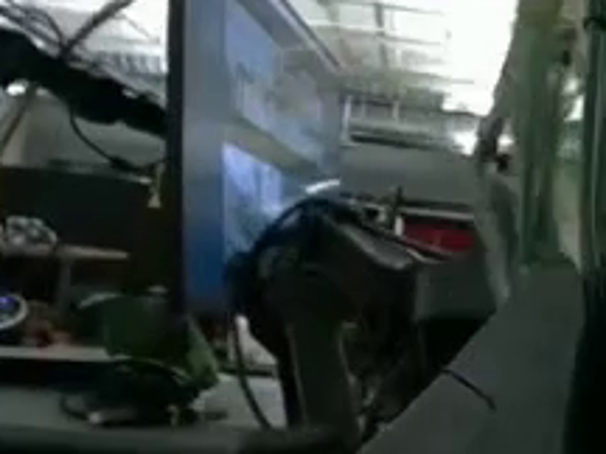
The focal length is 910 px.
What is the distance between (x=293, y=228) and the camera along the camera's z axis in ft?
2.12

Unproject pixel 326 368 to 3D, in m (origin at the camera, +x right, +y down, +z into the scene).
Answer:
(0.019, 0.093, 0.628)

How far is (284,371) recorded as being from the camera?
2.089 ft

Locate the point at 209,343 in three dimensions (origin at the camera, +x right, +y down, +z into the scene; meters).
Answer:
(-0.093, 0.122, 1.034)

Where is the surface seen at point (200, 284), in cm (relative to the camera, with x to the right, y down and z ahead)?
(-8.8, 5.1, 88.5)

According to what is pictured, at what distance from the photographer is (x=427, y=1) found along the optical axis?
4483mm

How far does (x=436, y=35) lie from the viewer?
4600mm

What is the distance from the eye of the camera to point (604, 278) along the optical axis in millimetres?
94

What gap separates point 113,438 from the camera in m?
0.86

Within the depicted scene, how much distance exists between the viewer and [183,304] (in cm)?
86.7

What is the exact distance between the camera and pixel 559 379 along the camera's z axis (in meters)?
0.07

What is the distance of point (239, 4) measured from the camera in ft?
3.31
